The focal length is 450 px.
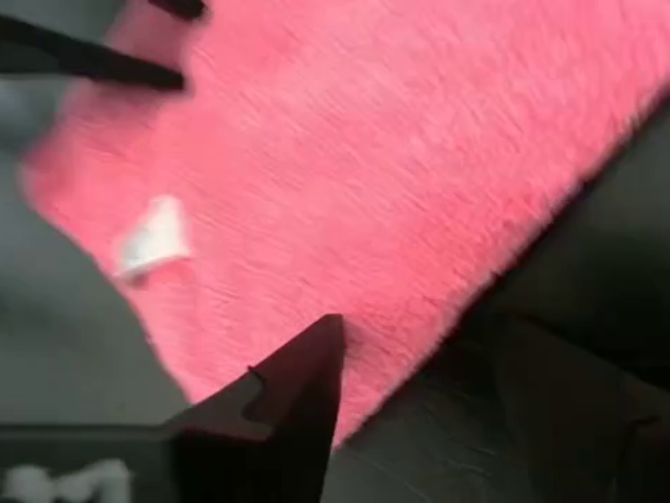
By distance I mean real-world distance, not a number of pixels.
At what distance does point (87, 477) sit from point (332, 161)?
108 mm

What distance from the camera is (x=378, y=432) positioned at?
0.426 ft

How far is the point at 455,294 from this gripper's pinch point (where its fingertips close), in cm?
1.5

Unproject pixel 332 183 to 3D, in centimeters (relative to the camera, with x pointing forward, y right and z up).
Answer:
(13.3, 0.0, 2.0)

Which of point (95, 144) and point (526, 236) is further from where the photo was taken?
point (95, 144)

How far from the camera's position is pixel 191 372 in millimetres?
158

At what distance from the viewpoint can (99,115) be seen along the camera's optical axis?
0.612 feet

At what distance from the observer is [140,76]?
15.8 centimetres

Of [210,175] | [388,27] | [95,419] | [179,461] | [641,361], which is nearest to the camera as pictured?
[179,461]

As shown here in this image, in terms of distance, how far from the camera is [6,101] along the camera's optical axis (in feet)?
0.808

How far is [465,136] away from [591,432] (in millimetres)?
76

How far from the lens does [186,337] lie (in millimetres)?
160

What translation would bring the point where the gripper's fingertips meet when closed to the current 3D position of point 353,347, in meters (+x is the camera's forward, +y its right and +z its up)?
(0.019, -0.014, -0.008)

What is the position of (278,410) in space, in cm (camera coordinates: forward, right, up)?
(6.2, -0.8, -2.2)

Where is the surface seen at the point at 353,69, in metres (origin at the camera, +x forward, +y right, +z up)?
(0.131, 0.006, 0.053)

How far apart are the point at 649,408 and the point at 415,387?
7.1 centimetres

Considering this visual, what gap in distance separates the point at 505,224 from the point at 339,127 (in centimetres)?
5.6

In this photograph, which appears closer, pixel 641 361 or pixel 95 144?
pixel 641 361

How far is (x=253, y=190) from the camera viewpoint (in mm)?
149

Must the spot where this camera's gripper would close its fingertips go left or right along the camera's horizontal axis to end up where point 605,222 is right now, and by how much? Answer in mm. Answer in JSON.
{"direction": "right", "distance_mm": 43}

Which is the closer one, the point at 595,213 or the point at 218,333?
the point at 595,213

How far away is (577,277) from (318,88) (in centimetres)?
9.0

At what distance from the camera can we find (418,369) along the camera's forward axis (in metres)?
0.122

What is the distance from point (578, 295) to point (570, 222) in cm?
1.8

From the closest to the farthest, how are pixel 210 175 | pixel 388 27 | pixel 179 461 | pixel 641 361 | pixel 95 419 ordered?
pixel 179 461 → pixel 641 361 → pixel 388 27 → pixel 210 175 → pixel 95 419

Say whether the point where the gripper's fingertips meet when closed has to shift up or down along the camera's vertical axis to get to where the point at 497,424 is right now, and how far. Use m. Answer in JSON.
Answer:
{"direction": "down", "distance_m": 0.025}

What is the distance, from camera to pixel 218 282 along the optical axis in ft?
0.505
